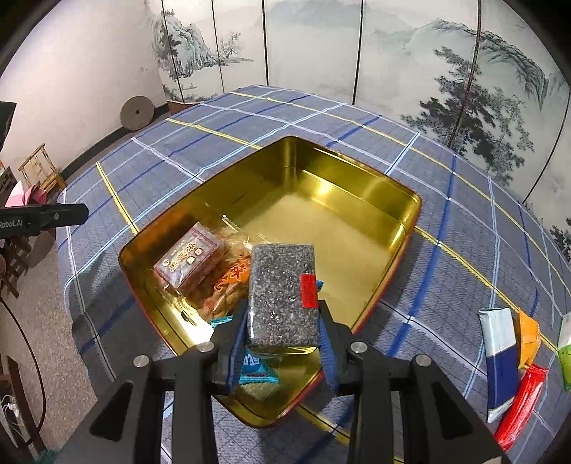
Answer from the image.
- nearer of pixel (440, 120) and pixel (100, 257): Pixel (100, 257).
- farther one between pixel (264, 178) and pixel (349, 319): Pixel (264, 178).
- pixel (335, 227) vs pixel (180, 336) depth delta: 0.065 m.
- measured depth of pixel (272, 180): 0.264 m.
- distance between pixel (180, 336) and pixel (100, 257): 0.162 m.
